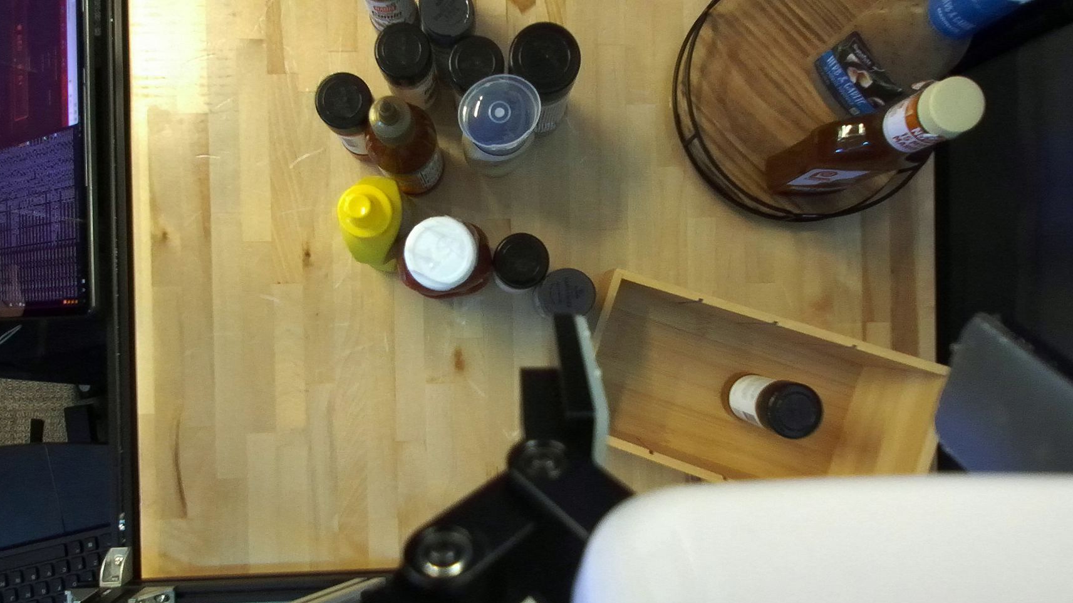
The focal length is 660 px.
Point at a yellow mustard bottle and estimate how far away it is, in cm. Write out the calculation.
Pixel: (371, 200)
Opposite edges: (338, 217), (400, 226)
Size in the image = √((400 − 338)² + (226 − 217)²) = 63 px
Real size ≈ 4.6 cm
Depth = focal length × real size / size in the image = 660 × 4.6 / 63 = 48.2 cm
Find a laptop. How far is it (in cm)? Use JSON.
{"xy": [16, 531], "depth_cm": 81.5}
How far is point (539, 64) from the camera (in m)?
0.498
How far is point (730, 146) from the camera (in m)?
0.603
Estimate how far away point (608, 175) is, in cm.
62.7
